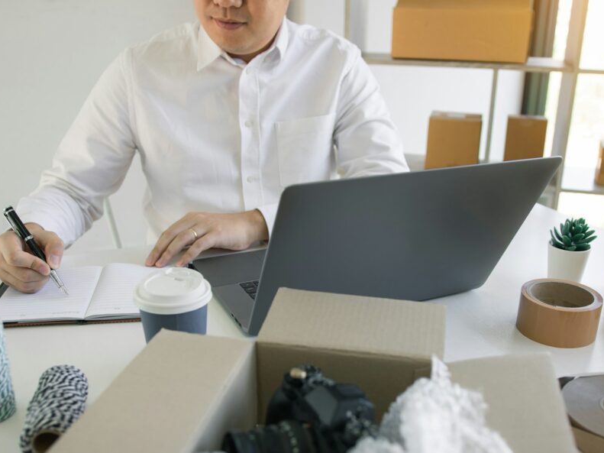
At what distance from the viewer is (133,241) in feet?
8.98

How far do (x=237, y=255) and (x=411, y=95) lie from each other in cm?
180

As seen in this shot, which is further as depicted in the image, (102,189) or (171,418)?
(102,189)

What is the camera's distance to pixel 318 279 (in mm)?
849

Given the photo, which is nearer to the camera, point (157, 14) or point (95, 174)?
point (95, 174)

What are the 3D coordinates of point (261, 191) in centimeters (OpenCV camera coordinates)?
(-11, -9, 161)

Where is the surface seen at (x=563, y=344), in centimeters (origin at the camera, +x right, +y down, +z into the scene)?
(38, 17, 89)

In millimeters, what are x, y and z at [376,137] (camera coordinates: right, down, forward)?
(195, -232, 1587)

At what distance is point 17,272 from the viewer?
1.04m

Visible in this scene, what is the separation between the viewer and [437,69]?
2724 millimetres

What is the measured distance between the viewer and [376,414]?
572mm

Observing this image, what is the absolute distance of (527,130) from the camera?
86.4 inches

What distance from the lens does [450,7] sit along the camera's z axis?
6.77ft

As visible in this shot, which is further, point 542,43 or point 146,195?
point 542,43

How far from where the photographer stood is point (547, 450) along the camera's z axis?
50 cm

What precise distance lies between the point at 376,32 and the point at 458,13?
651mm

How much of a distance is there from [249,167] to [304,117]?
0.20 metres

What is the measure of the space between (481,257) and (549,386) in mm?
440

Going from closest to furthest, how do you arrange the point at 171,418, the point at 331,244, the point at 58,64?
the point at 171,418 → the point at 331,244 → the point at 58,64

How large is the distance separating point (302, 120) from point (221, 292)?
696mm

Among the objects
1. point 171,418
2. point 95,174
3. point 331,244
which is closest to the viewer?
point 171,418

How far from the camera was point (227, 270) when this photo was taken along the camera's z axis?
44.3 inches

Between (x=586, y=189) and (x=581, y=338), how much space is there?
155 centimetres
